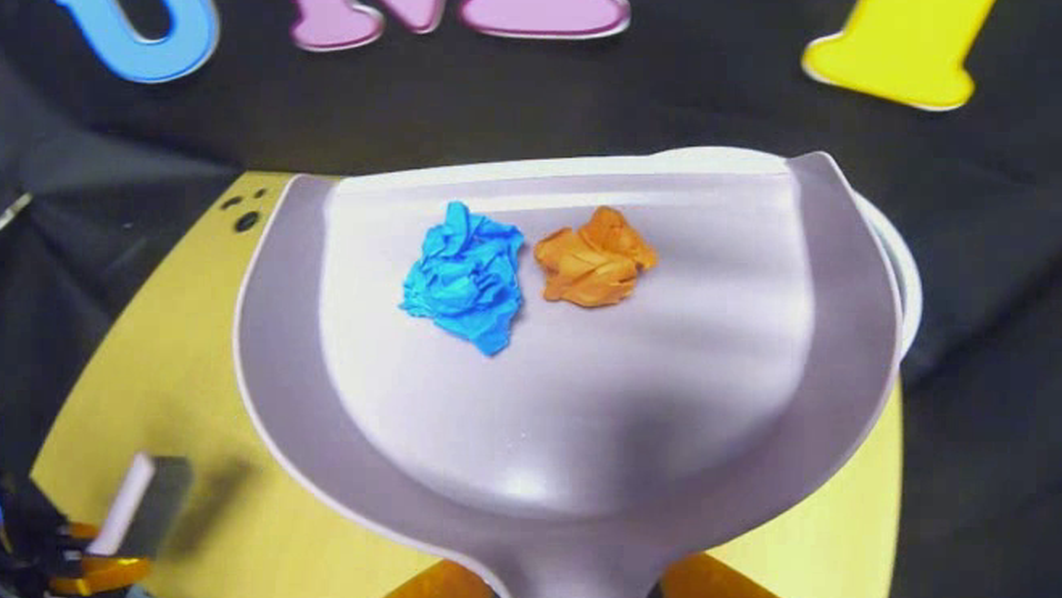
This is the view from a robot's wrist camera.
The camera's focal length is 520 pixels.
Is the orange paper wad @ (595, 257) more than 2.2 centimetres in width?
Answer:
yes
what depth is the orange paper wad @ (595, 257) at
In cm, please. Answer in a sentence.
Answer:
Relative to the camera, the orange paper wad @ (595, 257) sits at a depth of 17.8 centimetres.
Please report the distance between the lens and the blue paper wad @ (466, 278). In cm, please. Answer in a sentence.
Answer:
Looking through the camera, the blue paper wad @ (466, 278) is about 17.5 centimetres away.
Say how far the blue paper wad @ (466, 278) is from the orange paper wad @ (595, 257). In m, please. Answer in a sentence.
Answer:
The distance of the blue paper wad @ (466, 278) from the orange paper wad @ (595, 257) is about 0.045 metres.
